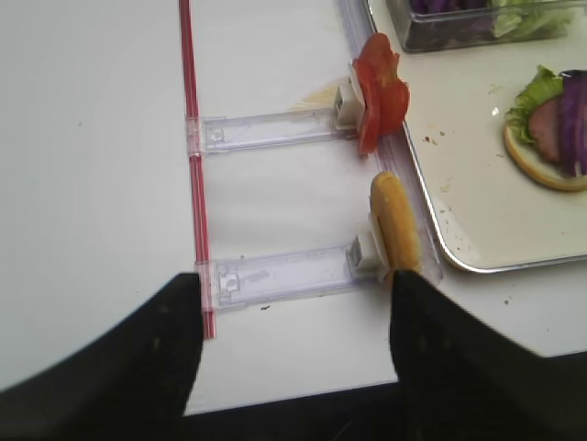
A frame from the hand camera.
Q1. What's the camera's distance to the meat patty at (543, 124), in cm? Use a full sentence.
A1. The meat patty at (543, 124) sits 38.3 cm from the camera.

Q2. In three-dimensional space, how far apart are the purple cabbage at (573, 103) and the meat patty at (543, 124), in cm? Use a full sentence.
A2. The straight-line distance between the purple cabbage at (573, 103) and the meat patty at (543, 124) is 2.7 cm.

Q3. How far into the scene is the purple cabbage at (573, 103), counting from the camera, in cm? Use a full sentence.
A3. From where the picture was taken, the purple cabbage at (573, 103) is about 37.3 cm away.

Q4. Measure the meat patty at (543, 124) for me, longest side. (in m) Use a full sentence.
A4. The object referred to as the meat patty at (543, 124) is roughly 0.049 m long.

